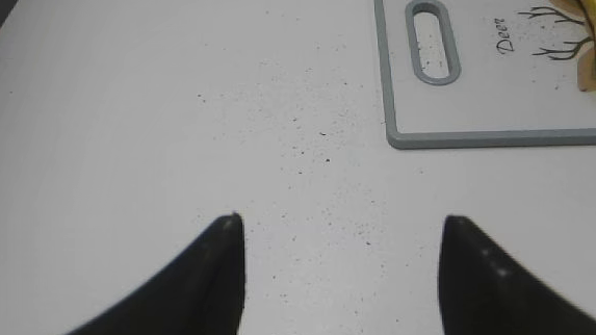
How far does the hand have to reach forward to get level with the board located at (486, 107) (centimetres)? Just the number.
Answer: 29.3
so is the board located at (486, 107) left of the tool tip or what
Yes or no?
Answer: No.
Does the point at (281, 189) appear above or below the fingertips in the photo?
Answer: Above.
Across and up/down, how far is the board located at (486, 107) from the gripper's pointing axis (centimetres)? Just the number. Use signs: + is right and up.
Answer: (12.0, -6.6)
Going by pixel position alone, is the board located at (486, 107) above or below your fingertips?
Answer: Above.
